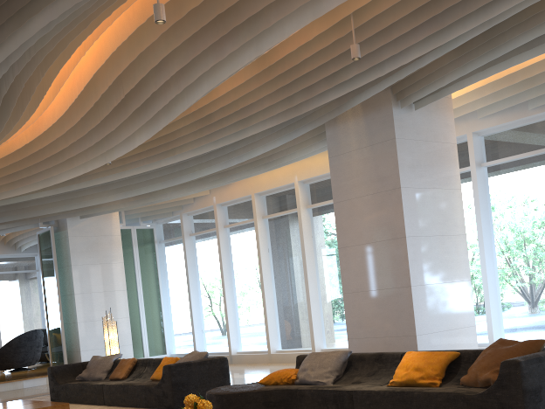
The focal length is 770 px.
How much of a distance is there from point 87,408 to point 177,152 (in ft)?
13.0

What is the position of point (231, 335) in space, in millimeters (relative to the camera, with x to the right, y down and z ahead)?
(-892, 2844, 16800)

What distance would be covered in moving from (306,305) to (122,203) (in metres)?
4.38

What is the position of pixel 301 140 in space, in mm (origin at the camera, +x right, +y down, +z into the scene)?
(461, -983, 12218)

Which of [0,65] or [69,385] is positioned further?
[69,385]

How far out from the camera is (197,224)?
1809cm

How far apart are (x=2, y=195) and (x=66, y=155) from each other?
8.52ft

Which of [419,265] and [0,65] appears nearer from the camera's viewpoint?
[0,65]

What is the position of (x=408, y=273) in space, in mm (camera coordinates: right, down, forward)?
(1707, 856, 9633)

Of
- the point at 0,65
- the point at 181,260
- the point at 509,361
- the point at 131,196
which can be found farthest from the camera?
the point at 181,260

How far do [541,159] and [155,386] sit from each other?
631 cm

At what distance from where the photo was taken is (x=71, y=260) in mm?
17115

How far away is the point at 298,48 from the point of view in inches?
347

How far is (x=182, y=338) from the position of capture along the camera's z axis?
18630mm

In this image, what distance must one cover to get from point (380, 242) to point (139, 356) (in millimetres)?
9889

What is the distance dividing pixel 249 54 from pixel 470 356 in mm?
3494

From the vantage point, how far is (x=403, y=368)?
23.3 feet

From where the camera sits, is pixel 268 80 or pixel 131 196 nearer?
pixel 268 80

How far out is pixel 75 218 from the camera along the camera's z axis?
17366 millimetres

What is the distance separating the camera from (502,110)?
11445 mm

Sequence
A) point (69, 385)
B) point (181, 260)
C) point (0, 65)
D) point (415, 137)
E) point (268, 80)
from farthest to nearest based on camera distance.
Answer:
1. point (181, 260)
2. point (69, 385)
3. point (415, 137)
4. point (268, 80)
5. point (0, 65)

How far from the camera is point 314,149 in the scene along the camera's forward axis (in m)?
12.1

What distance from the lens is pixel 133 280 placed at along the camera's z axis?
18.5 metres
